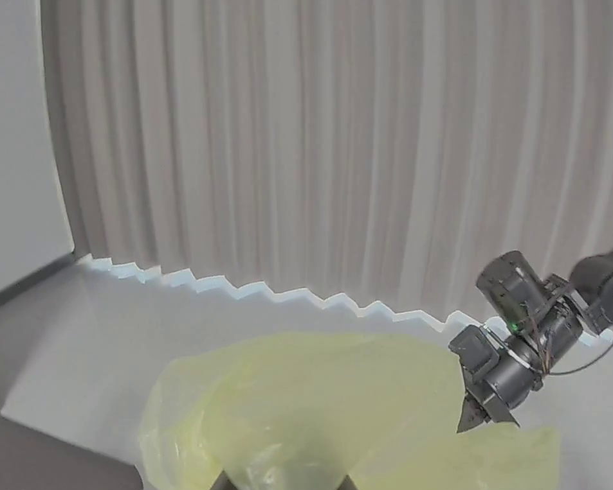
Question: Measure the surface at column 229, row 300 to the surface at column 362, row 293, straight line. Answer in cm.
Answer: Roughly 66.2 cm in a straight line.

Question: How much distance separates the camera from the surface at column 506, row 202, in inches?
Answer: Roughly 50.1 in.

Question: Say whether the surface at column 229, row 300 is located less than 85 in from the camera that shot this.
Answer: yes

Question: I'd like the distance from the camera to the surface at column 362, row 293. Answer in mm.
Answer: 1559 mm.

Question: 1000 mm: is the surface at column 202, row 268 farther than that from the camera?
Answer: yes

